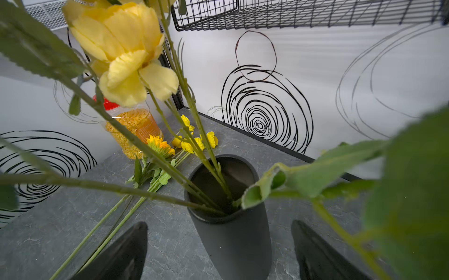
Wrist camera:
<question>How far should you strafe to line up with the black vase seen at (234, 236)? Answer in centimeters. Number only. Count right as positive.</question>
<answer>1.3</answer>
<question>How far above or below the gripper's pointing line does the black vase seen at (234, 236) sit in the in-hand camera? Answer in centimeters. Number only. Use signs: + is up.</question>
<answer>-5.2</answer>
